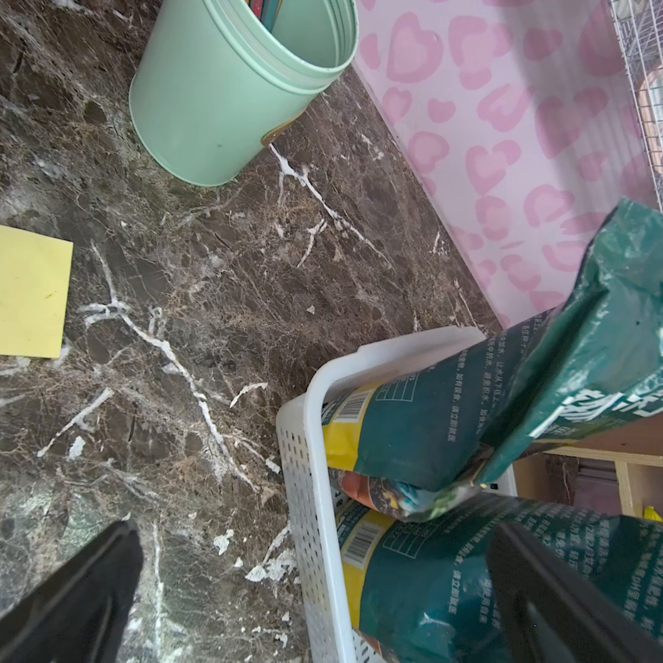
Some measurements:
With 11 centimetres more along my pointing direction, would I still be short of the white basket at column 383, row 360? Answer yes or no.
Yes
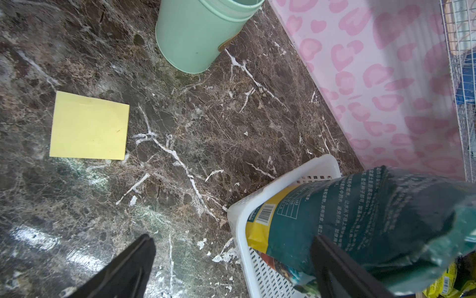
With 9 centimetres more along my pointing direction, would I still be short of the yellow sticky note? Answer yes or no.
Yes
